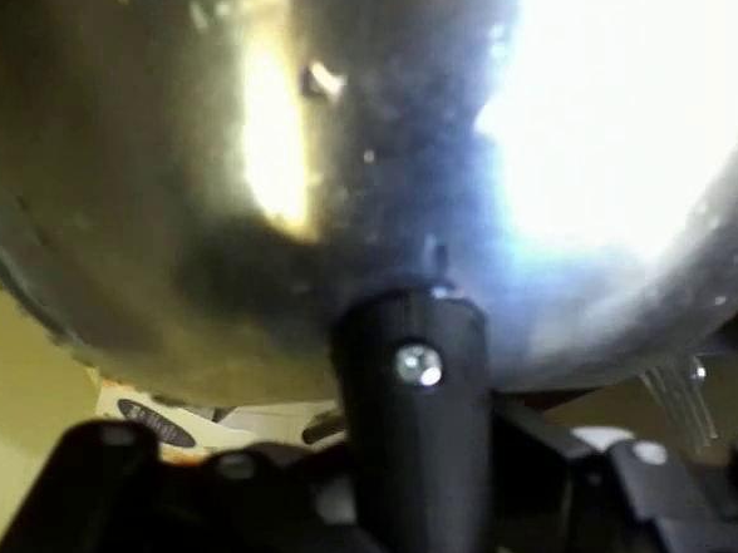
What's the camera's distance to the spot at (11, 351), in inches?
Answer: about 46.2 in
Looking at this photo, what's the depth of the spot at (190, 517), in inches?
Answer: about 4.4 in
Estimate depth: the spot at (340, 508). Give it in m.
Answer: about 0.120 m
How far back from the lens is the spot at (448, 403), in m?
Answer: about 0.125 m
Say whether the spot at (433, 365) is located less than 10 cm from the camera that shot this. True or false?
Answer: false
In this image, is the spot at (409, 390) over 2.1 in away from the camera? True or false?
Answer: true
